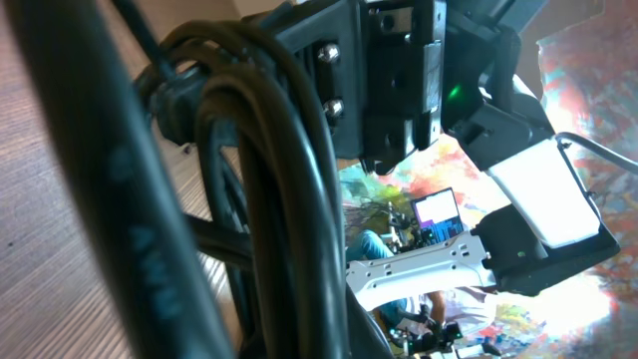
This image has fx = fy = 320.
Operator: Tell me the distance from the viewpoint to the spot at (609, 137). (in feet)
Robot: 7.4 feet
Operator: Next, the distance between the spot at (407, 212) and the spot at (503, 29). (in feet)
Robot: 8.0 feet
Operator: How far apart, point to point, are the spot at (604, 169) and the spot at (609, 137) in feet?
Robot: 0.8 feet
Operator: Could you check which is nearer to the camera, the spot at (604, 169) or the spot at (503, 29)?
Robot: The spot at (503, 29)
